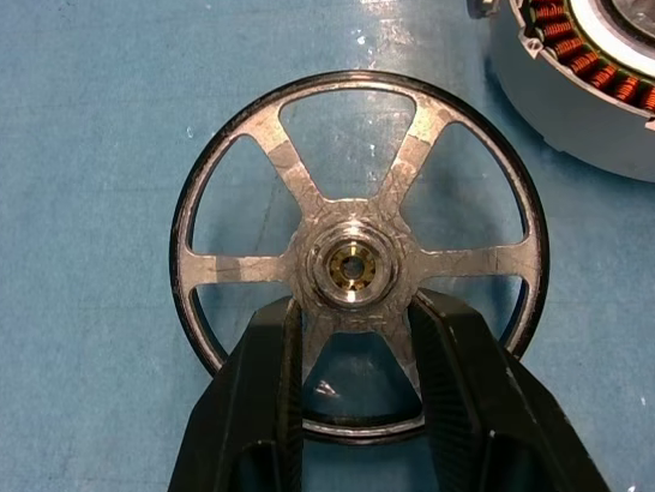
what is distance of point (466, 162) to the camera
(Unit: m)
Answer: around 0.141 m
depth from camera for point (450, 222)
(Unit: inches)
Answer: around 5.3 in
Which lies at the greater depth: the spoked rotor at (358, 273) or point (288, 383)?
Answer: the spoked rotor at (358, 273)
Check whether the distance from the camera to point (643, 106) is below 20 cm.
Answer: yes
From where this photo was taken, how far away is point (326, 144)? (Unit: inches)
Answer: around 5.8 in
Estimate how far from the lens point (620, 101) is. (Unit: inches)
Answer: around 4.3 in
